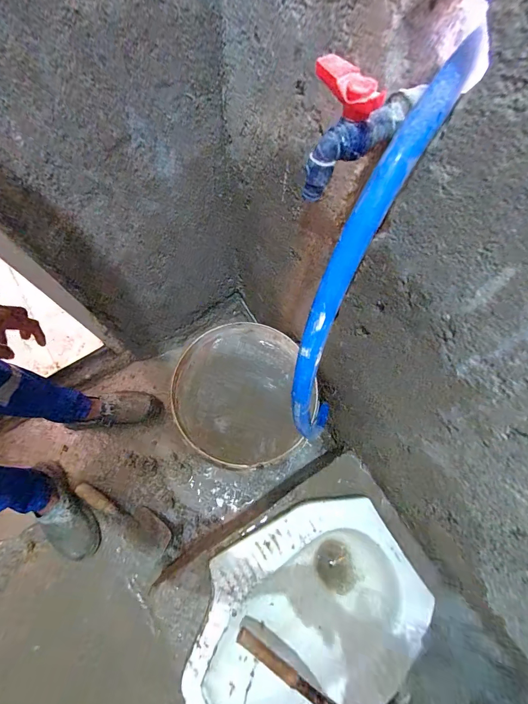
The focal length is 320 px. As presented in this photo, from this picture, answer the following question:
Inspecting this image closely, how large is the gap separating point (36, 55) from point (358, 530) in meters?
0.91

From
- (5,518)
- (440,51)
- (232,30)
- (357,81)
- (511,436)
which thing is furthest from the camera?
(5,518)

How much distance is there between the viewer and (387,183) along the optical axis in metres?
0.22

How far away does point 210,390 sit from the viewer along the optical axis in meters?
0.73

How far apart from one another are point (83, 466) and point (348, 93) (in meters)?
1.06

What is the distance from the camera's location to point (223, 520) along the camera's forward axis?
0.90 meters

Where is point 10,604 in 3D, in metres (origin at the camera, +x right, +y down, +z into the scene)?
(-0.658, 0.655, 0.836)

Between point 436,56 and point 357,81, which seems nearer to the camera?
point 357,81

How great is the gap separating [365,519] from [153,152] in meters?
0.81

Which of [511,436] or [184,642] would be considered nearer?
[511,436]

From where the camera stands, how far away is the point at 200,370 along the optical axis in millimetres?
730

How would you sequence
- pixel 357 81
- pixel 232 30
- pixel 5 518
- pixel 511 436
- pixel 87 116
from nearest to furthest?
pixel 357 81, pixel 511 436, pixel 232 30, pixel 87 116, pixel 5 518

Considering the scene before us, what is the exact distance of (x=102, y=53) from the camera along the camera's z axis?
14.41 inches

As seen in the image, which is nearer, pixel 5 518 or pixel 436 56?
pixel 436 56

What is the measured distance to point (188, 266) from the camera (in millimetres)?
772

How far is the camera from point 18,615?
0.83 meters

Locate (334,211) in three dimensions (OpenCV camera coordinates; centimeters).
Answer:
(8.3, -16.6, 38.1)

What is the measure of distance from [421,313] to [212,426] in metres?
0.49

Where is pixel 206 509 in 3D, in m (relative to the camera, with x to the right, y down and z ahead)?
(-0.163, 0.446, 0.913)

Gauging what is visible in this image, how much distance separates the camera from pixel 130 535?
88.0 centimetres

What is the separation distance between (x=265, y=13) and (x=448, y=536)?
30.32 inches

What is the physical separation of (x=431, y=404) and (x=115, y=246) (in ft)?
1.94

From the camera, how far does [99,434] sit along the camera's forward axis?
983 mm
